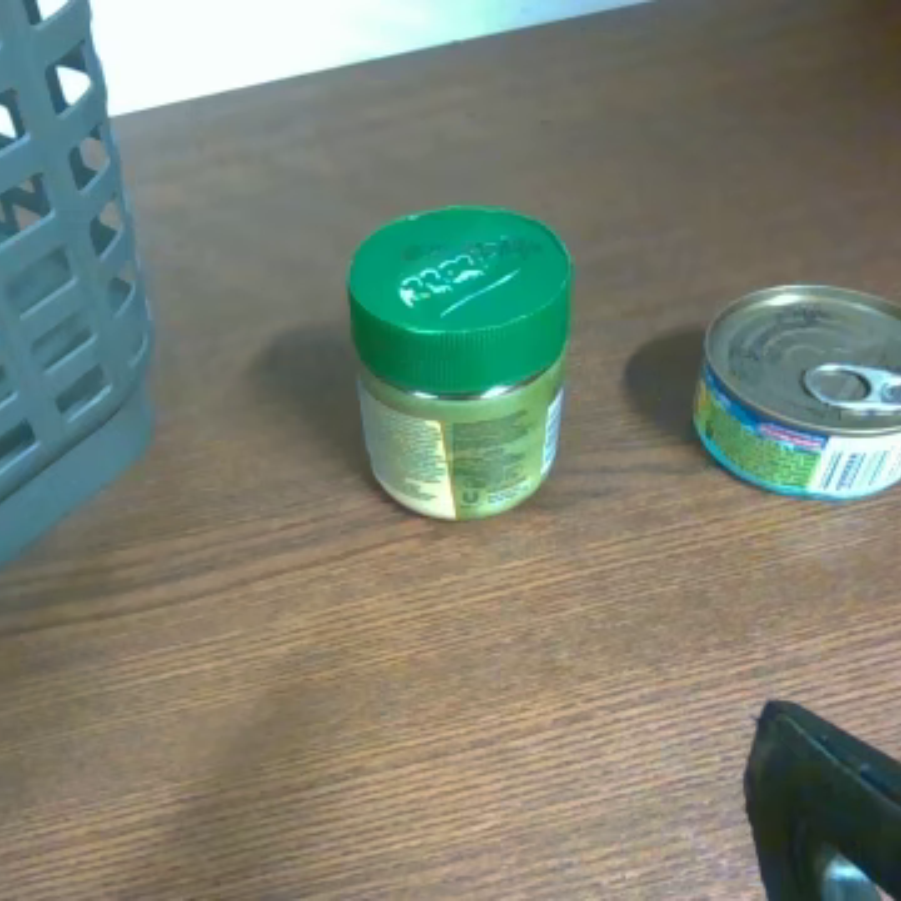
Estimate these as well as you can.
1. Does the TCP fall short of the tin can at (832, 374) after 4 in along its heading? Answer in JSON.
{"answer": true}
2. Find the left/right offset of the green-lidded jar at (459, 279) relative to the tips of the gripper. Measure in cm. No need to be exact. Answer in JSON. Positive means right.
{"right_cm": 4}
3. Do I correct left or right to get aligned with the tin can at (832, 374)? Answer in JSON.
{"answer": "right"}
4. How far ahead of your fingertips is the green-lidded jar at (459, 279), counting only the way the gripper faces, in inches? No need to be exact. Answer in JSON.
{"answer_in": 6}
